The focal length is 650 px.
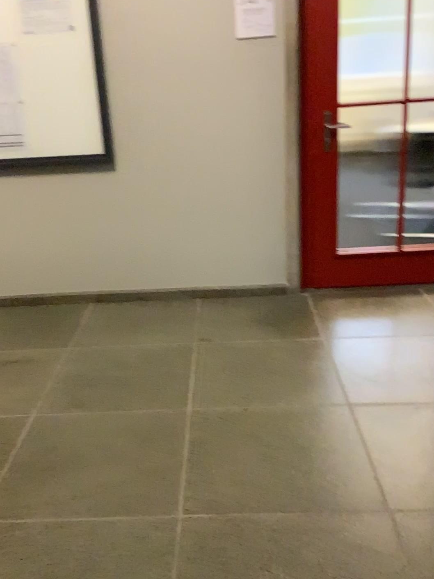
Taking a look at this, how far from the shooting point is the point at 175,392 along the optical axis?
291 centimetres

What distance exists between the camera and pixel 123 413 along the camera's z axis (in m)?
2.76

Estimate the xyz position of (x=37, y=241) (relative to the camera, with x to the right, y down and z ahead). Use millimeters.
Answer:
(-1107, -295, 3993)

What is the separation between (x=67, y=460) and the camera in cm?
246

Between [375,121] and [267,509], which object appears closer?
[267,509]

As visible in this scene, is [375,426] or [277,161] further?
[277,161]

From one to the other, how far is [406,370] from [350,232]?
126 cm

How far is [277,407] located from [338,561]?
902 millimetres

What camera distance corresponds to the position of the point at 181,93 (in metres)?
3.72

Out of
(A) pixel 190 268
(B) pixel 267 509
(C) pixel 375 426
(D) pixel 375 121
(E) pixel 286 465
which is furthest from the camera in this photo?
(A) pixel 190 268

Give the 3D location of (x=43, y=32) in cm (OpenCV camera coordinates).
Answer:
(-96, -143, 360)

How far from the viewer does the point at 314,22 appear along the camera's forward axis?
3634mm

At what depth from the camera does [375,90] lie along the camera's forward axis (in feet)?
12.3

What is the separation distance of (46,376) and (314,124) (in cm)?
207

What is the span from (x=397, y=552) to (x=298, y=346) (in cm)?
147

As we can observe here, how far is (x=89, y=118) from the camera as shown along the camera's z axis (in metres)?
3.75

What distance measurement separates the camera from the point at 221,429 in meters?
2.61

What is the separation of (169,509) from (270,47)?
2.60 m

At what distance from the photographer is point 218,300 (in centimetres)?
400

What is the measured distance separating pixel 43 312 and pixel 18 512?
189cm

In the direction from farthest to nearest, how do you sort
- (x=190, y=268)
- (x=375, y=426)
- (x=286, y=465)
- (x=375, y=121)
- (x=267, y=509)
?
(x=190, y=268) → (x=375, y=121) → (x=375, y=426) → (x=286, y=465) → (x=267, y=509)

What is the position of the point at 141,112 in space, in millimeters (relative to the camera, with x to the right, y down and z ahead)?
(-434, -1020, 3754)

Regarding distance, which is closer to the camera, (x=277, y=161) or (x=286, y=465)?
(x=286, y=465)
